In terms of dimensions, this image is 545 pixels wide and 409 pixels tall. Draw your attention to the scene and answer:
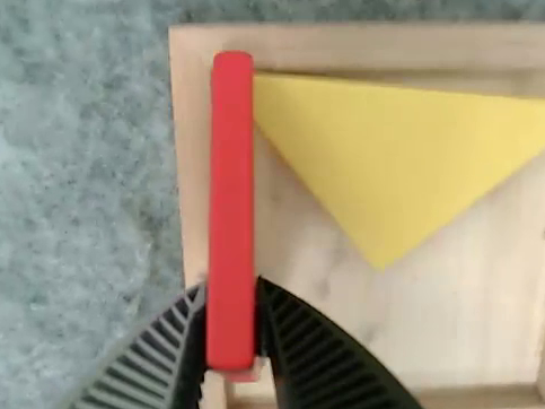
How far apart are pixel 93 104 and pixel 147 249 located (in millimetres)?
41

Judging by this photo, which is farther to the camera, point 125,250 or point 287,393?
point 125,250

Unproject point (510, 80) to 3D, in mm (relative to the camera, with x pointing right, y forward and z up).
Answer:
(61, 132, 31)

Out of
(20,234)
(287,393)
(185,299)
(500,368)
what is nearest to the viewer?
(287,393)

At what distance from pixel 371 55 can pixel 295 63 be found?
19 millimetres

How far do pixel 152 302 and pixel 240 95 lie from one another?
72 mm

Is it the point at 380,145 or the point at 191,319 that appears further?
the point at 380,145

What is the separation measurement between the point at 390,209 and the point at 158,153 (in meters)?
0.064

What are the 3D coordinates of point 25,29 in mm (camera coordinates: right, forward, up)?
(-60, 127, 42)

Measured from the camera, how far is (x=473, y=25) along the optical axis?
0.410 ft

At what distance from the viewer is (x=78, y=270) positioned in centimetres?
14.5

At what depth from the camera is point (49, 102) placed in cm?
13.2

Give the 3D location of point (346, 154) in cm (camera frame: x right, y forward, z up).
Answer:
(1.9, 13.0, 1.3)

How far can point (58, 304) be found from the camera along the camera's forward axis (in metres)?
0.147

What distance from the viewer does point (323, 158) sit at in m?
0.130

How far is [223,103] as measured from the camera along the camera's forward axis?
0.352 ft

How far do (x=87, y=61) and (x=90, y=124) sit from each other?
15 millimetres

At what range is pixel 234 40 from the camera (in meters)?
0.123

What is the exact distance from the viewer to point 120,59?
5.13 inches

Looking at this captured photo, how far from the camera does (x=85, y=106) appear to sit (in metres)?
0.133

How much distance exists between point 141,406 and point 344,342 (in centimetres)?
4.1

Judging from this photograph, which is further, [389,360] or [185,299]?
[389,360]

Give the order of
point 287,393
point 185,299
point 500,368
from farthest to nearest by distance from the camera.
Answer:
point 500,368 → point 185,299 → point 287,393
